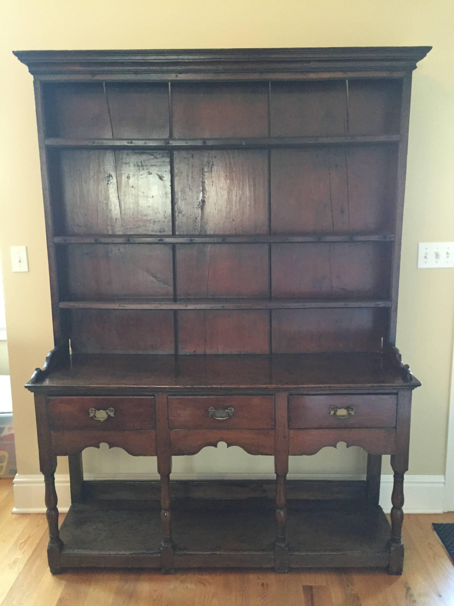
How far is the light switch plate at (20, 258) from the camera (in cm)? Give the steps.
Edge pixels: (18, 245), (20, 272)
True size: about 12.2 cm
Size in pixels = sqrt((20 - 18)^2 + (272 - 245)^2) = 27 px
Focal length: about 430 px
Distance from the camera = focal length * true size / size in pixels = 430 * 12.2 / 27 = 194.3 cm
